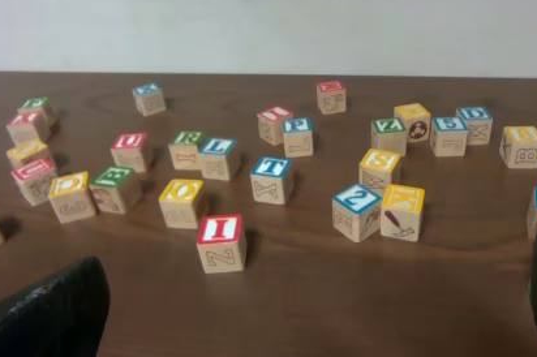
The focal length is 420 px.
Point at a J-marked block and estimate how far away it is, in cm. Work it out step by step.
Pixel: (356, 203)
Opposite edges: (357, 184), (357, 241)
Apparent size = 241 - 184 = 57 px
True size ~ 4.5 cm
Depth = focal length * true size / apparent size = 420 * 4.5 / 57 = 33.2 cm
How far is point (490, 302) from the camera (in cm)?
27.7
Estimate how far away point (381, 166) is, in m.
0.365
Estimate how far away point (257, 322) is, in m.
0.275
